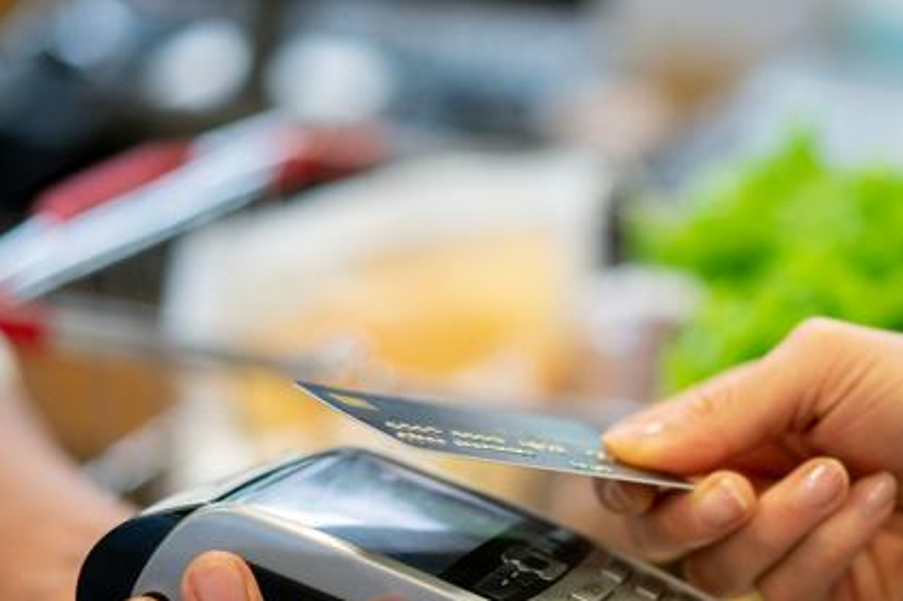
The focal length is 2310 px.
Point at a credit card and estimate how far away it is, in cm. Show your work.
Position in the image: (488, 434)
Edges: (298, 382), (690, 485)
Apparent size = sqrt((690 - 298)**2 + (485 - 382)**2) = 405 px
Real size ~ 8.7 cm
Distance from the camera = focal length * real size / apparent size = 2310 * 8.7 / 405 = 49.6 cm
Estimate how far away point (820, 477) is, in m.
0.548
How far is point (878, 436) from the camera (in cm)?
57.2
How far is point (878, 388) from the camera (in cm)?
56.4
